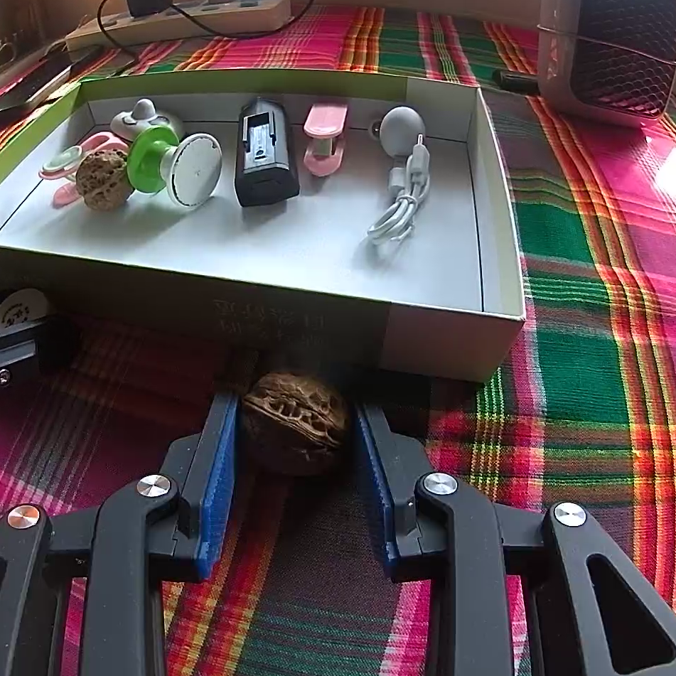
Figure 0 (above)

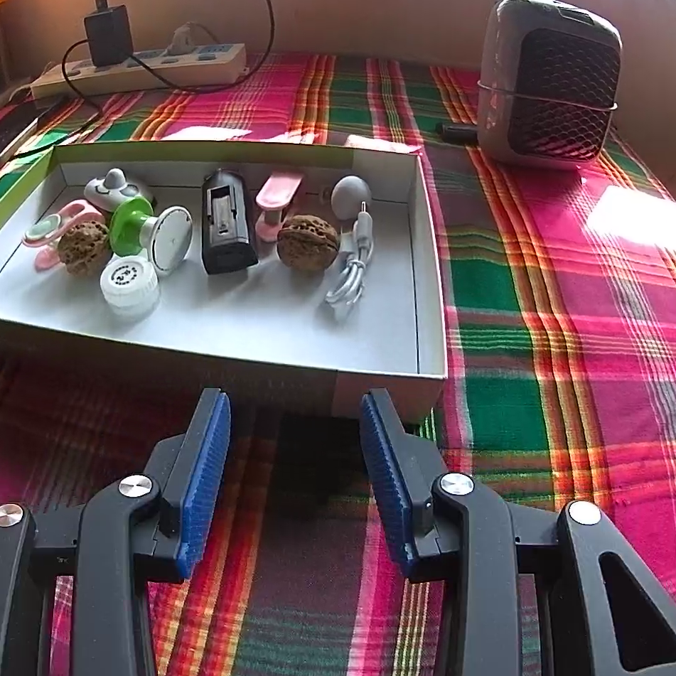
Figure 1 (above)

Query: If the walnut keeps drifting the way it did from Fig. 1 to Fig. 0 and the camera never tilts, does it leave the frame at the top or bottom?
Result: Bottom.
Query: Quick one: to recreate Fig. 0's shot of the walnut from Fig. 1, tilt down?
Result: No.
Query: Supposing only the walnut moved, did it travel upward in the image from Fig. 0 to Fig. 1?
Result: Yes.
